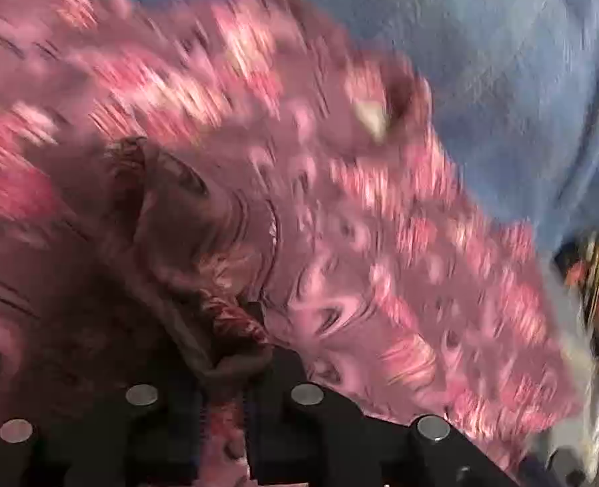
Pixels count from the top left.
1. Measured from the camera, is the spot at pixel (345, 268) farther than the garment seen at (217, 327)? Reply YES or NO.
YES
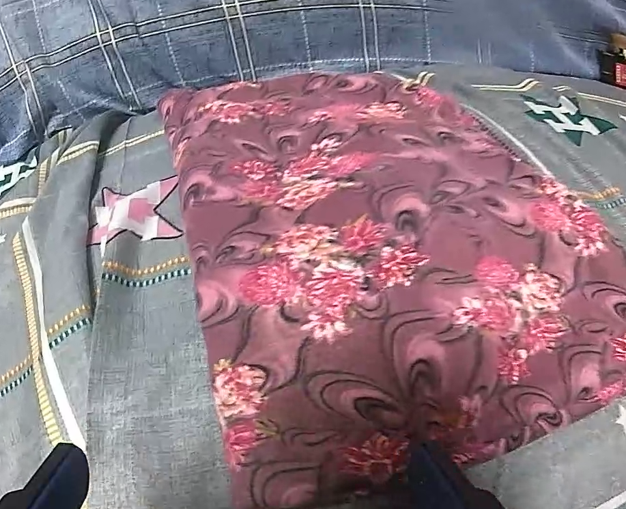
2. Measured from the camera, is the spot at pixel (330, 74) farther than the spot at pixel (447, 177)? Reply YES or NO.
YES
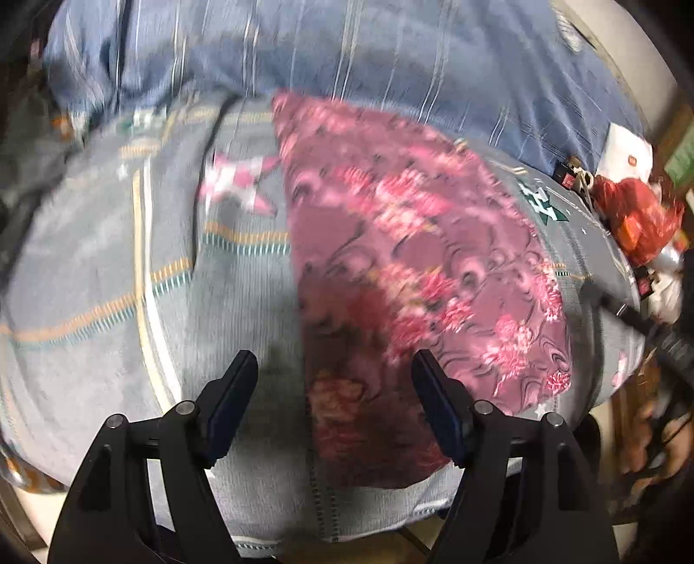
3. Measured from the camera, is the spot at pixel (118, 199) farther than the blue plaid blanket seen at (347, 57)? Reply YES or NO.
NO
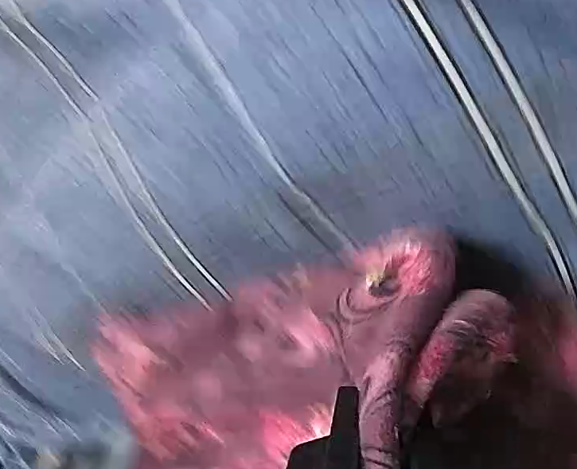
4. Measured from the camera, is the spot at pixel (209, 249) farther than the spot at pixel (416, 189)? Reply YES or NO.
YES
